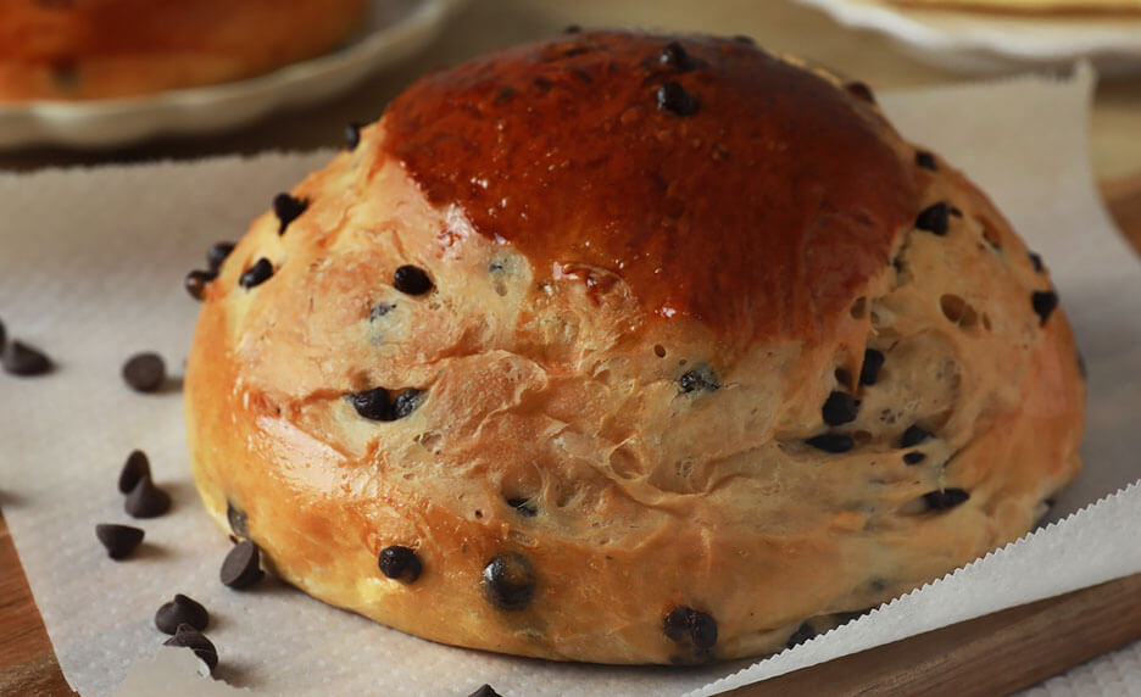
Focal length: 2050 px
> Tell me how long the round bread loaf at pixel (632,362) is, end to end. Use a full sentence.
In the real world, the longest dimension of the round bread loaf at pixel (632,362) is about 0.15 m.
